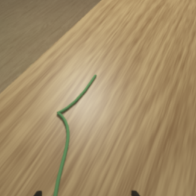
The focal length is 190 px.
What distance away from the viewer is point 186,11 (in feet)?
1.396

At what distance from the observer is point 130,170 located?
0.657ft

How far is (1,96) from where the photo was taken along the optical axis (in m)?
0.237

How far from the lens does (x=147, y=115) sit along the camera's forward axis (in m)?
0.245

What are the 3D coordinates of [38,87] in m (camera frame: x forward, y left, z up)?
(0.253, 0.079, 0.013)

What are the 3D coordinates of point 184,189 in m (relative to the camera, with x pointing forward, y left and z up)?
(0.195, -0.084, -0.090)

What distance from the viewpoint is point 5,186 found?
0.577 ft

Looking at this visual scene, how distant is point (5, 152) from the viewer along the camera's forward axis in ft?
0.640

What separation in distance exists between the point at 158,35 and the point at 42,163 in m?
0.294

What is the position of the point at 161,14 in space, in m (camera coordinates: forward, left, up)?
(0.407, -0.130, 0.170)

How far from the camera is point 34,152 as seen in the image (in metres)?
0.199

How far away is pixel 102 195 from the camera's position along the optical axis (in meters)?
0.183

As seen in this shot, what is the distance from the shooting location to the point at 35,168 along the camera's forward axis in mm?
189
